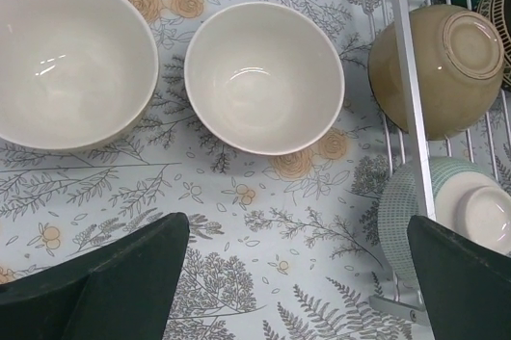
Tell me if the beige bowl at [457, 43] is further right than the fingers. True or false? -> True.
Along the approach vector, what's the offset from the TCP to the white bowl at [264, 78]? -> 19.1 centimetres.
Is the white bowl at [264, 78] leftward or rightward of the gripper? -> Left.
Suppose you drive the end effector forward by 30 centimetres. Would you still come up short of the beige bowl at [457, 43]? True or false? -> False.
